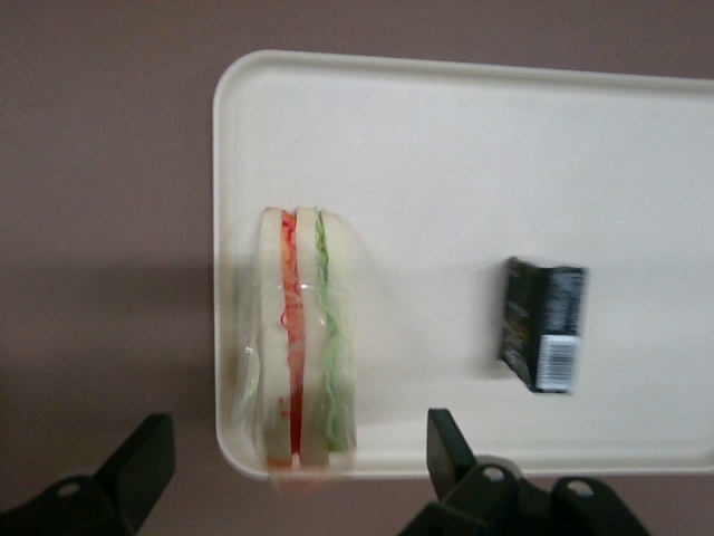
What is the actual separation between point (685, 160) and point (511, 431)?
218mm

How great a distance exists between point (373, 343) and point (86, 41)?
253 mm

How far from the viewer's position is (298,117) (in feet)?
0.878

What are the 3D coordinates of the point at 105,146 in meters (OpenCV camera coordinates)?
(-0.156, -0.078, 0.263)

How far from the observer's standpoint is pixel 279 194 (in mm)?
272

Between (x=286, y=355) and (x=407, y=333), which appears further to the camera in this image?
(x=407, y=333)

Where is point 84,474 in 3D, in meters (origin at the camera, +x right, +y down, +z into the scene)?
(-0.184, 0.133, 0.286)

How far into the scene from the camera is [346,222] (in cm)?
27.7

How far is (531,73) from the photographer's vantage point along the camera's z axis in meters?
0.272

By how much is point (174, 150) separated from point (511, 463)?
30.7 cm

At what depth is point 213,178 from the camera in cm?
26.5

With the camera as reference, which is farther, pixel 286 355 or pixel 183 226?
pixel 183 226

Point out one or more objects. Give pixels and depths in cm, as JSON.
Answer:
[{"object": "cream tray", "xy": [446, 134], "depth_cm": 27.5}, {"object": "sandwich", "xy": [300, 335], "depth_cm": 21.9}, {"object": "small black packet", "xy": [543, 324], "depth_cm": 23.5}]

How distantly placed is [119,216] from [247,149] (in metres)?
0.090

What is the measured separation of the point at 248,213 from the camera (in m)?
0.272

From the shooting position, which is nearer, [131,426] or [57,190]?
[57,190]

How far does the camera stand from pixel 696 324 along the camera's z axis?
0.995ft

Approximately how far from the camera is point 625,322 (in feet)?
0.980
